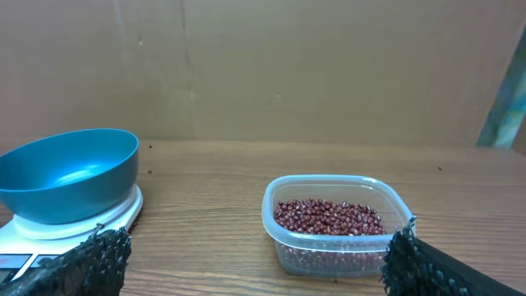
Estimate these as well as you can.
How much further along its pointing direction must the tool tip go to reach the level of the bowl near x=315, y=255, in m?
0.122
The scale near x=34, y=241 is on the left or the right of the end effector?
left
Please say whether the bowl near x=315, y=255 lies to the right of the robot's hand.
yes
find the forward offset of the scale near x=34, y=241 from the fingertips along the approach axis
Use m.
0.161
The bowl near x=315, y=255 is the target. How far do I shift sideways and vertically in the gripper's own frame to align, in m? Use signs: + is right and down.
[0.052, 0.134]
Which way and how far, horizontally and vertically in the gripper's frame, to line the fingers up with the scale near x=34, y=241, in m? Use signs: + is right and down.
[-0.266, 0.157]
